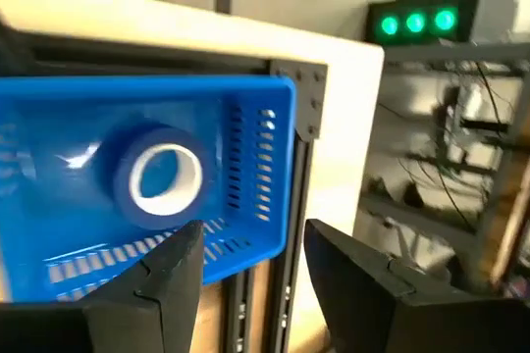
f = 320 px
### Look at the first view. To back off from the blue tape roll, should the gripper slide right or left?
Right.

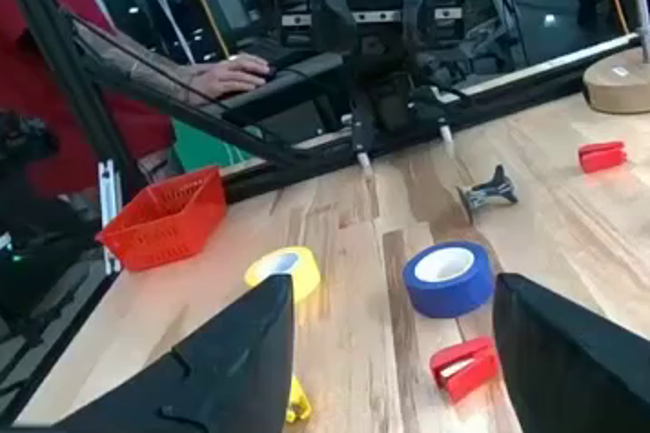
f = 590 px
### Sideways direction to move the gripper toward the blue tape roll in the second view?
Right.

